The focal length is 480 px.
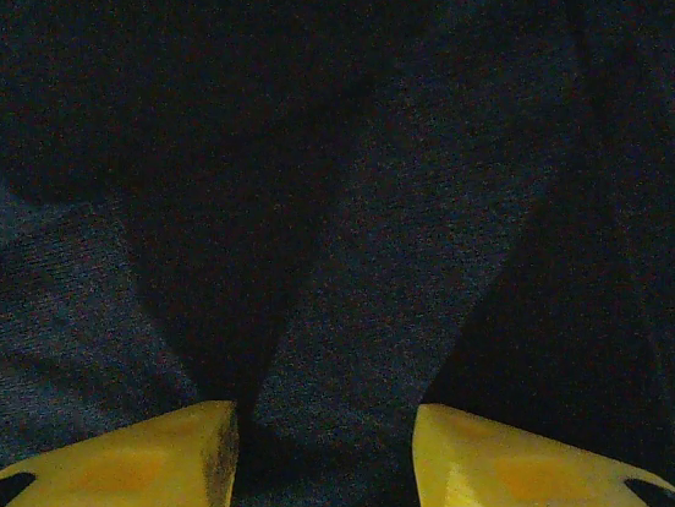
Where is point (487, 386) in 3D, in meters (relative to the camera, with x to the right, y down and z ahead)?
(0.028, 0.025, 0.090)

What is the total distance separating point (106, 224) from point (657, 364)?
10.0 cm

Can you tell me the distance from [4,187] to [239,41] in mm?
47

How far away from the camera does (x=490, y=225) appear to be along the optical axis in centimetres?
8.0

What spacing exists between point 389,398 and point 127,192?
0.06 m

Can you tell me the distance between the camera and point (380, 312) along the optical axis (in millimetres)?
85

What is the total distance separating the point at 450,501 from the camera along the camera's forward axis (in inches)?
2.82

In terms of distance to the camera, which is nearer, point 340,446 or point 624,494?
point 624,494

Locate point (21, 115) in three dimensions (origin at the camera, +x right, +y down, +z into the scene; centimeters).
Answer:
(-5.1, -2.2, 7.5)

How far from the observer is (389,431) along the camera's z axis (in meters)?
0.09

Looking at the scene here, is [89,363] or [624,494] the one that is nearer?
[624,494]

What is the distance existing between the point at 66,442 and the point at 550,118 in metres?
0.11

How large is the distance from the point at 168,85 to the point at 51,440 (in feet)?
0.24

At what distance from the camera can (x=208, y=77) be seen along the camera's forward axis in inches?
2.87

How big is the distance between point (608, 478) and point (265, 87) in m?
0.07

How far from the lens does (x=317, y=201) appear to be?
0.08m

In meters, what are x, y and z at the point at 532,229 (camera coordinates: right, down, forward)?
(0.032, -0.004, 0.081)

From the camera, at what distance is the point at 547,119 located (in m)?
0.07

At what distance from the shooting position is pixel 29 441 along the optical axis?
0.310ft

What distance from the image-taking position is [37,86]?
0.07m
